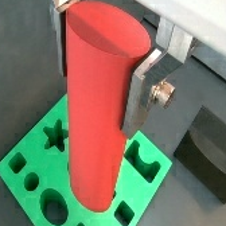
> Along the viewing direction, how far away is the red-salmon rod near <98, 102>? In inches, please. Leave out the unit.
5.4
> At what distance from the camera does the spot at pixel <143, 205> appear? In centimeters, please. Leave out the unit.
35.6
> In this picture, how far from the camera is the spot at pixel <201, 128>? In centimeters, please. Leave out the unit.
49.5
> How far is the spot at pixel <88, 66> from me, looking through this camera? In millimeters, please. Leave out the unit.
127
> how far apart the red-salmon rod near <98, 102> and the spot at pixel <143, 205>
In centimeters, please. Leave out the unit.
25.7
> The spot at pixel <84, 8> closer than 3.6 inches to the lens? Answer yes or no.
No
